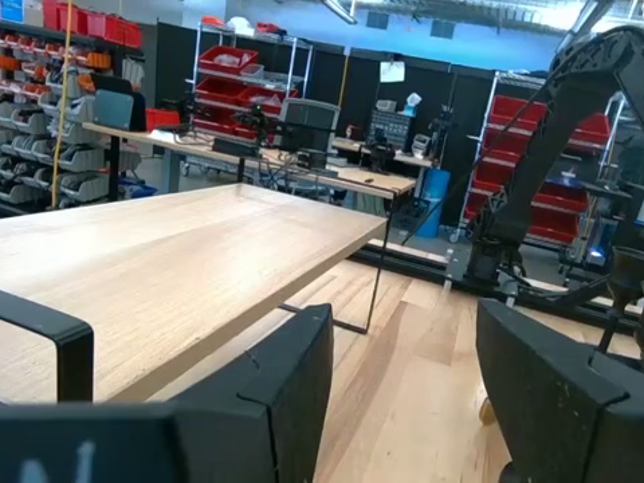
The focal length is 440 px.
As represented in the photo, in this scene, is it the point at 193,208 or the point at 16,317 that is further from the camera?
the point at 193,208

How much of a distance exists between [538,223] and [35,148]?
405.7 centimetres

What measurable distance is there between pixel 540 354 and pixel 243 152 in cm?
223.9

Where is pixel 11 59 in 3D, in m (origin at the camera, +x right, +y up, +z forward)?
(-1.780, 1.050, 2.706)

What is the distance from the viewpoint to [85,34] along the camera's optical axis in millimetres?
2484

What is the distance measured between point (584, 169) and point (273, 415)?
458.5cm

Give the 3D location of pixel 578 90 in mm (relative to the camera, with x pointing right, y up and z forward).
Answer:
(324, 191, 514)

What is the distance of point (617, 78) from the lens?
1.404 ft

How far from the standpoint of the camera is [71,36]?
8.021 ft

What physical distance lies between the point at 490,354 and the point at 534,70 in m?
4.80

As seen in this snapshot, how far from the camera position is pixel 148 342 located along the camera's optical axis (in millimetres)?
183

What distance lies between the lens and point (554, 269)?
371.1 cm

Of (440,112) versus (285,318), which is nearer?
(285,318)

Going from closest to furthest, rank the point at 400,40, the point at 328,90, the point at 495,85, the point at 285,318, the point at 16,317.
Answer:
the point at 16,317, the point at 285,318, the point at 495,85, the point at 400,40, the point at 328,90

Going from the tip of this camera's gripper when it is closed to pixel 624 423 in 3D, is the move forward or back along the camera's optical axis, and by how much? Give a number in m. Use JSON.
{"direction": "back", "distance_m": 0.057}

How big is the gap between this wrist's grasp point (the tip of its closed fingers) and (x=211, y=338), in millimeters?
124

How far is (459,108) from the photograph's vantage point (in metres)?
4.25

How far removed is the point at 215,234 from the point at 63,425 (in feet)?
1.02

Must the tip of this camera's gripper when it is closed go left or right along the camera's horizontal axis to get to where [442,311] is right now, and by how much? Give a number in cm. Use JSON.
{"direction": "right", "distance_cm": 15.6}

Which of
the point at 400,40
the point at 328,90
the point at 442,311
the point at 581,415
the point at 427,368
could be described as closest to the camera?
the point at 581,415

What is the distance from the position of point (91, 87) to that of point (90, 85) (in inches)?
0.56

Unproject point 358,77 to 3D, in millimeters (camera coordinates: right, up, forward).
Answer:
(409, 1771, 4674)

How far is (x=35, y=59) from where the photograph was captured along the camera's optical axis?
104.57 inches

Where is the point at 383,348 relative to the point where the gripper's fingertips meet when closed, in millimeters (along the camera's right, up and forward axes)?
(50, -104, 393)

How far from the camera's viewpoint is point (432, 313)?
2.018 ft

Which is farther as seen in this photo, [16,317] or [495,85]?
[495,85]

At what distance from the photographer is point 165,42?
16.128 ft
